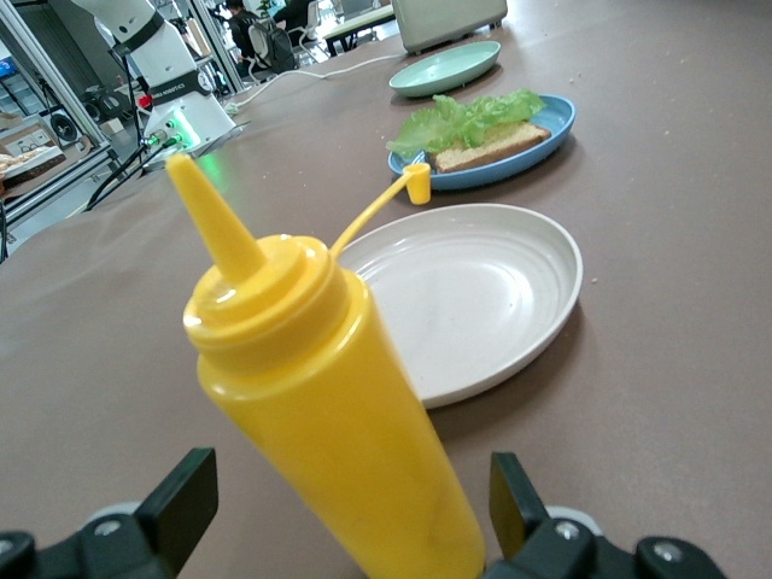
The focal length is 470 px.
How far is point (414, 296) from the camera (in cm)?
33.3
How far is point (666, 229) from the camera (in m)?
0.308
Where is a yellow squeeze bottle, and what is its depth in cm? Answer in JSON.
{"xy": [298, 362], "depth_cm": 9.8}
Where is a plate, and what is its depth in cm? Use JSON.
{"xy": [475, 284], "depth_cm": 32.3}
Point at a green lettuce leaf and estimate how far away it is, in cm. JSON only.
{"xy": [440, 127], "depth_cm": 51.2}
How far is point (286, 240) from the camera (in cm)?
11.1
